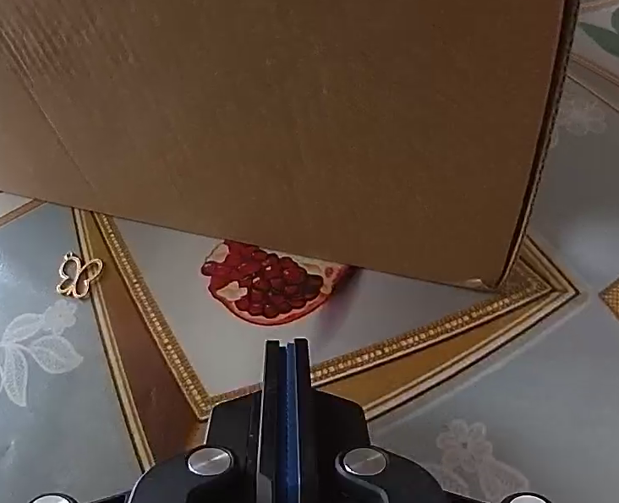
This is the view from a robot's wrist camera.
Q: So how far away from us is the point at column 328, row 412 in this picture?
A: 10 cm
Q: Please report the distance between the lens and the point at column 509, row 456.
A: 12 cm
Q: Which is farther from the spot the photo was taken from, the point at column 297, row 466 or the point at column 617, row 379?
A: the point at column 617, row 379
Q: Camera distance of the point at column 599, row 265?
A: 14 cm
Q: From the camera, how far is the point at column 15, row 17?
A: 11 cm
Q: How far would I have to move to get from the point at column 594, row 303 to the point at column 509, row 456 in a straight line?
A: 5 cm
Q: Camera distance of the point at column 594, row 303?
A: 14 cm
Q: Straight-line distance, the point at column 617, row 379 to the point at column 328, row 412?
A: 8 cm
